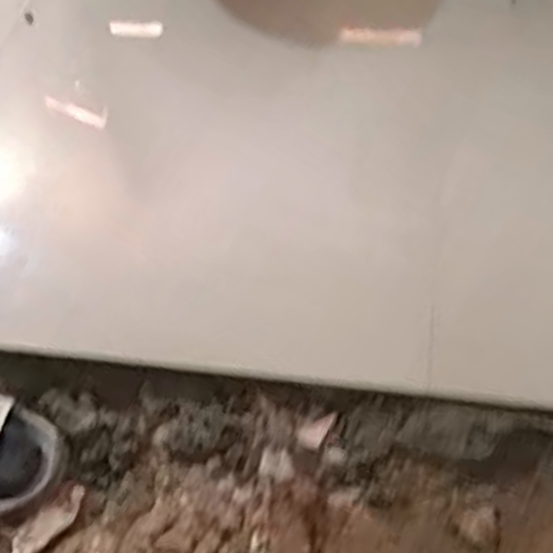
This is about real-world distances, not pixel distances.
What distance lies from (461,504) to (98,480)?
323 millimetres

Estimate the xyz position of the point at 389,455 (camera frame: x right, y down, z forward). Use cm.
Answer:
(9.8, 15.3, 68.0)

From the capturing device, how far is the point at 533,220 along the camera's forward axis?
1.401m

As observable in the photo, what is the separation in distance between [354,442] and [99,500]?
0.234 metres

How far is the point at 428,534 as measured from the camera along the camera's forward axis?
0.650m

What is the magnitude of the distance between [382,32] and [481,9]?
0.660 ft

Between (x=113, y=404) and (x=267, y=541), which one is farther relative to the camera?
(x=113, y=404)

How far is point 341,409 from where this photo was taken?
0.717 meters

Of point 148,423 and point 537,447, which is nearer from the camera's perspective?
point 537,447

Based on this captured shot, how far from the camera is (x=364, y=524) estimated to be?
664mm

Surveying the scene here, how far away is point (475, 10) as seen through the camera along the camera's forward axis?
109.0 cm

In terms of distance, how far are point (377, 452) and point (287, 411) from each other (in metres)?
0.089

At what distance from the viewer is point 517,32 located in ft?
3.583

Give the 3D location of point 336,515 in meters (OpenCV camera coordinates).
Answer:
(0.051, 0.200, 0.671)

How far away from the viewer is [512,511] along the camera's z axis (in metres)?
0.648

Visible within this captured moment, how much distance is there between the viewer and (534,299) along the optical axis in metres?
1.487

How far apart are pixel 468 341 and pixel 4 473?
109.5 cm

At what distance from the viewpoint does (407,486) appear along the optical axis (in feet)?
2.196

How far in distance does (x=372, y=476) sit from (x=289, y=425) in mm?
86

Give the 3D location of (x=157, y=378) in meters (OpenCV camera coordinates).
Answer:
(-0.114, 0.097, 0.765)
